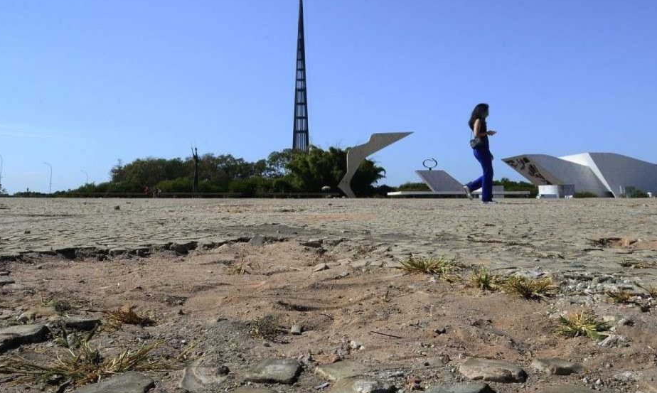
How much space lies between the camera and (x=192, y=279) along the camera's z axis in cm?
439

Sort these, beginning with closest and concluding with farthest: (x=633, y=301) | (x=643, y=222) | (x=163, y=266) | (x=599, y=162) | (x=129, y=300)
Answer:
(x=633, y=301) < (x=129, y=300) < (x=163, y=266) < (x=643, y=222) < (x=599, y=162)

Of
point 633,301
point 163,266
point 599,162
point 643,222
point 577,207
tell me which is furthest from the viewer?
point 599,162

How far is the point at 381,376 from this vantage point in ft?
7.48

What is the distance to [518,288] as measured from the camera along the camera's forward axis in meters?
3.31

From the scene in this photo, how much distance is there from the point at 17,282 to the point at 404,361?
2983 millimetres

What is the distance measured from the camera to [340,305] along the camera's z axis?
3.49m

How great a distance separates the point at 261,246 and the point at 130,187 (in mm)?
46418

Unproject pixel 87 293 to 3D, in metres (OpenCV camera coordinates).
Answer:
(-1.50, 0.61, 3.93)

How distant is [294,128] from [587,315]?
68612mm

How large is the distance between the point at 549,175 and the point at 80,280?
158ft

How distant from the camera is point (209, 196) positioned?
3778 cm

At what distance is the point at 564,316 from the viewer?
116 inches

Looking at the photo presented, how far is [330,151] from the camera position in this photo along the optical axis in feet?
145

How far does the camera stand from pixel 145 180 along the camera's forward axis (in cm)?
6170

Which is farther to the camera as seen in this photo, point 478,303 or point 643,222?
point 643,222

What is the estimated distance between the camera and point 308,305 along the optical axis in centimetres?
350

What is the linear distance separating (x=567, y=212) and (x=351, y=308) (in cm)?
866

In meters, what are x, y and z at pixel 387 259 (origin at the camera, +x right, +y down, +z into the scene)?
(0.46, 0.48, 4.80)

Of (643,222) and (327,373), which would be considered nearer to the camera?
(327,373)

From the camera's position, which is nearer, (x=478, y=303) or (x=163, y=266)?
(x=478, y=303)

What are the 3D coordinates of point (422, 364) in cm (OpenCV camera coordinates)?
(36, 65, 241)

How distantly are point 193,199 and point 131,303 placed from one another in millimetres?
25296
